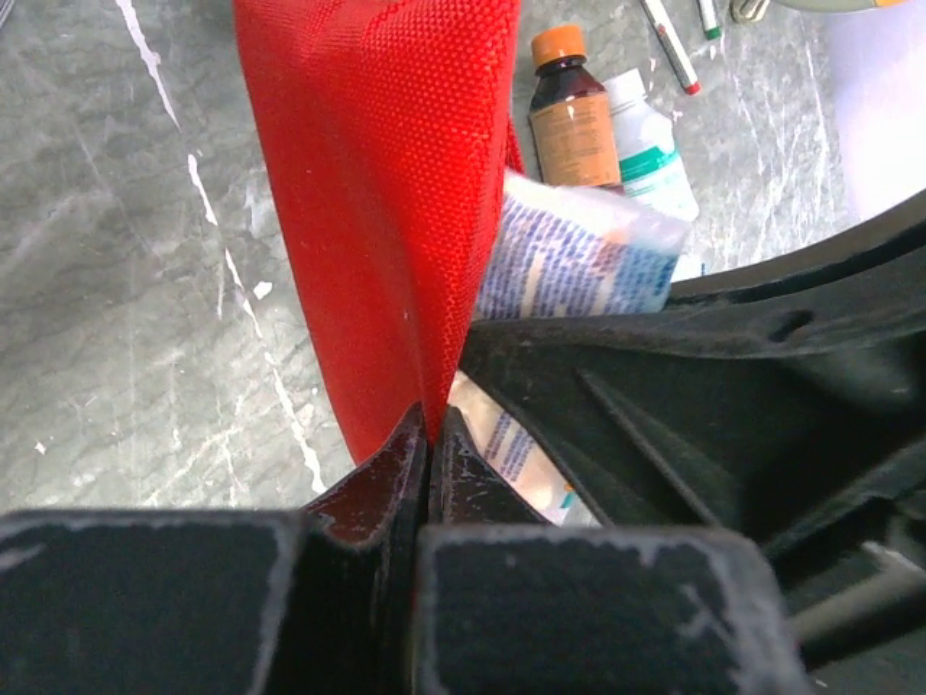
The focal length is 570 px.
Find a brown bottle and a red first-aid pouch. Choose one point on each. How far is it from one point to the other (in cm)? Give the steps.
Brown bottle: pixel (570, 112), depth ~ 30.9 cm
Red first-aid pouch: pixel (415, 155), depth ~ 10.3 cm
Difference across the image ~ 11.7 cm
Depth difference = 30.9 - 10.3 = 20.6 cm
Straight-line distance = sqrt(difference across the image**2 + depth difference**2) = sqrt(11.7**2 + 20.6**2) = 23.7 cm
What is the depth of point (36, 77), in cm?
21.0
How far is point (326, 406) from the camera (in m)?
0.28
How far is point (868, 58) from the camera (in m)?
0.57
